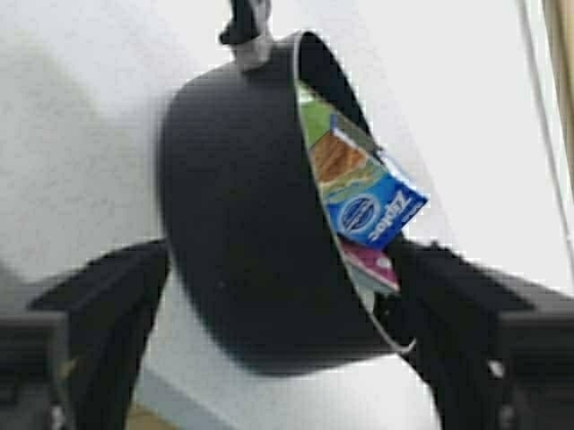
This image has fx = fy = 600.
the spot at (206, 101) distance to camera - 0.344 m
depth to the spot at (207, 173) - 0.323 m
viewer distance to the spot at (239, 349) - 0.351 m
